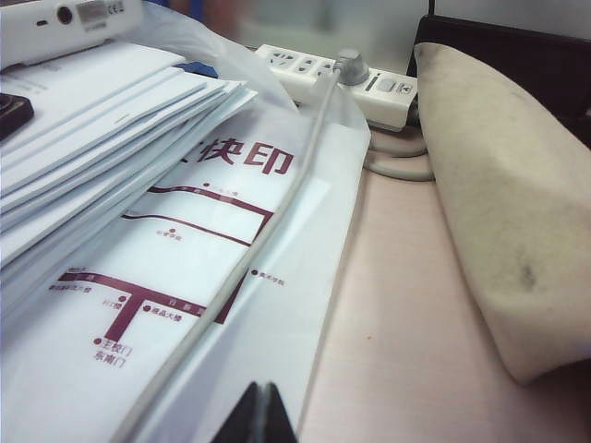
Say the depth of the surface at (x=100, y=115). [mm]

265 millimeters

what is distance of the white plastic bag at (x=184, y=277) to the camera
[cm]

24.6 centimeters

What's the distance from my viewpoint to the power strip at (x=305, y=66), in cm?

46.7 centimeters

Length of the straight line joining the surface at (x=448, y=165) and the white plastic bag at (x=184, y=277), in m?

0.203 meters

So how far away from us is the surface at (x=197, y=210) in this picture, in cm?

28.8 centimeters

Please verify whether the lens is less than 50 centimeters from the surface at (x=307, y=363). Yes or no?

Yes

